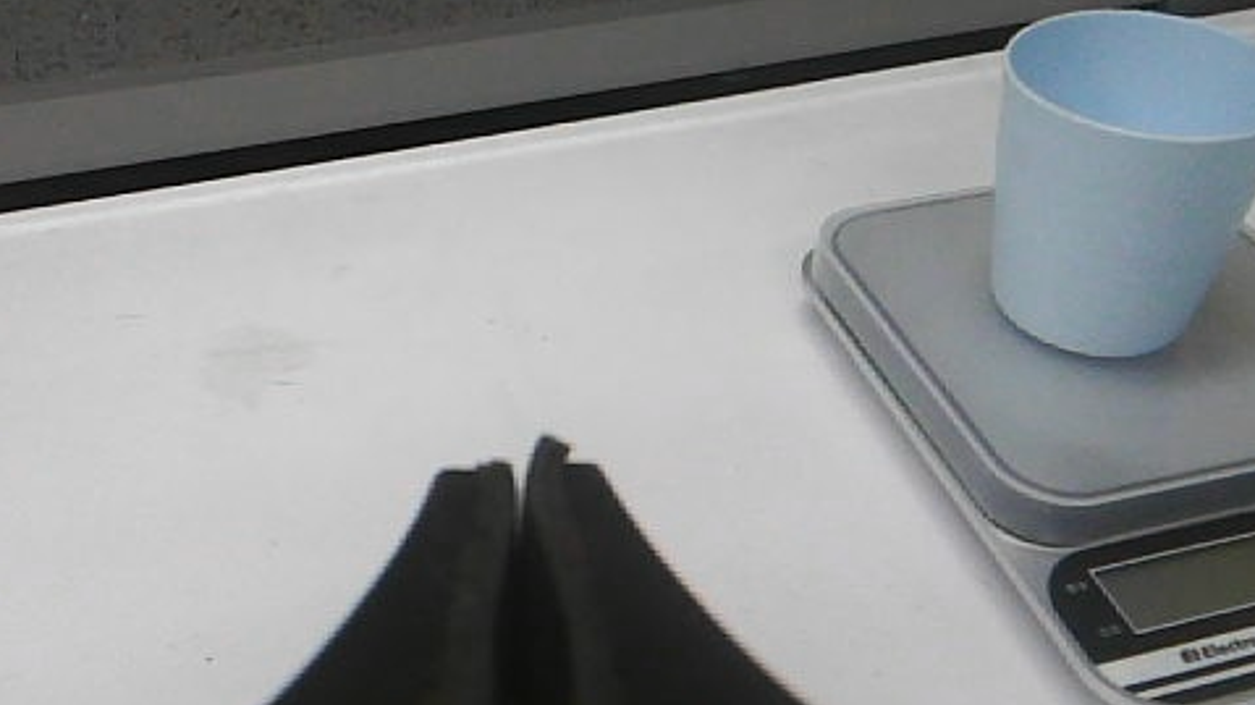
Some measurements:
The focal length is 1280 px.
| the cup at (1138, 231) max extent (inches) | 4.0 |
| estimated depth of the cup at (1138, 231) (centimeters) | 35.5 |
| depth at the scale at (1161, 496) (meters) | 0.349 |
